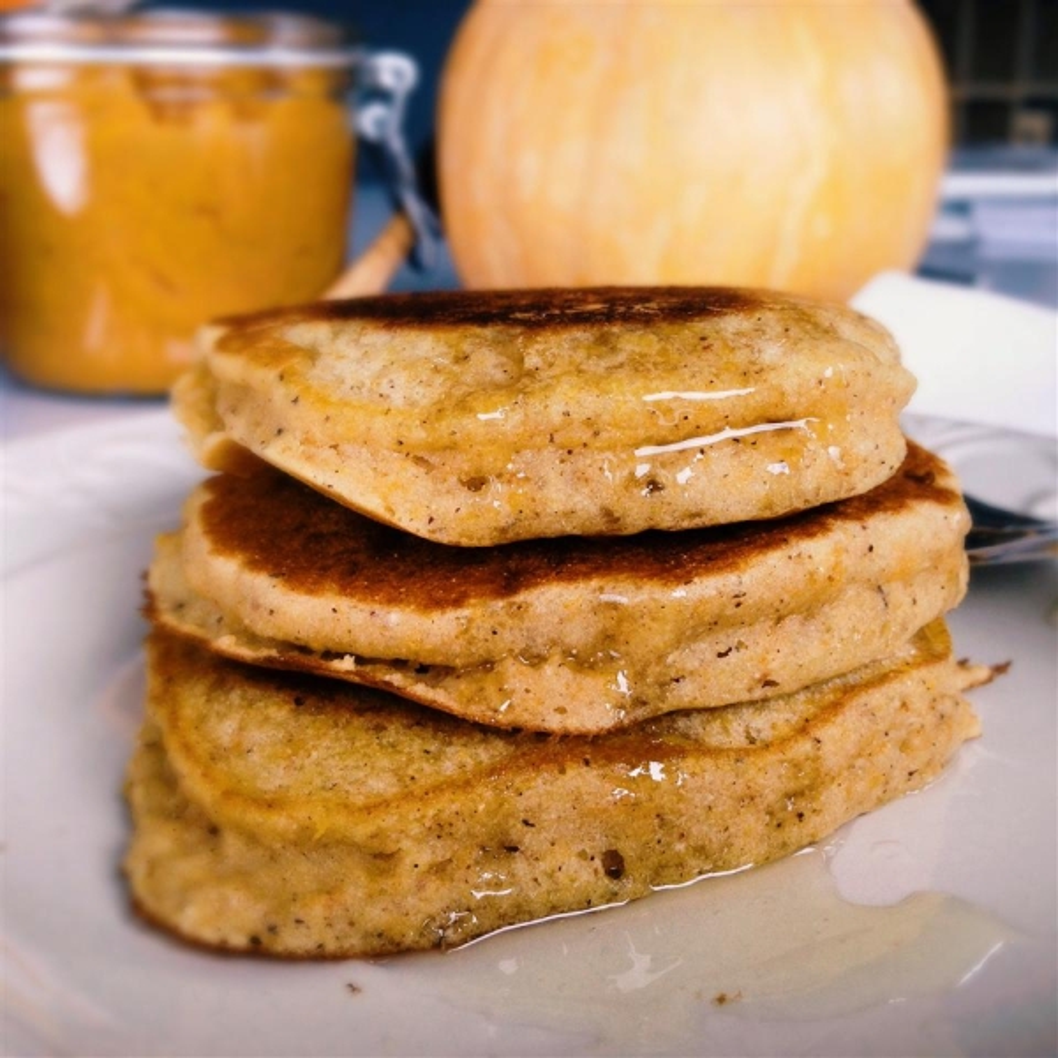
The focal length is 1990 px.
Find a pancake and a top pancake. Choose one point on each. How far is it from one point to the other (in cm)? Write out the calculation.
Pancake: pixel (485, 799), depth ≈ 22.3 cm
Top pancake: pixel (556, 404), depth ≈ 21.9 cm
Difference in the image plane ≈ 4.5 cm
Depth difference = 22.3 - 21.9 = 0.4 cm
Straight-line distance = sqrt(difference in the image plane^2 + depth difference^2) = sqrt(4.5^2 + 0.4^2) = 4.5 cm
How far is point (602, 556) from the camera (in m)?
0.226
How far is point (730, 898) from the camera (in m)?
0.226
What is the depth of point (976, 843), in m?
0.232
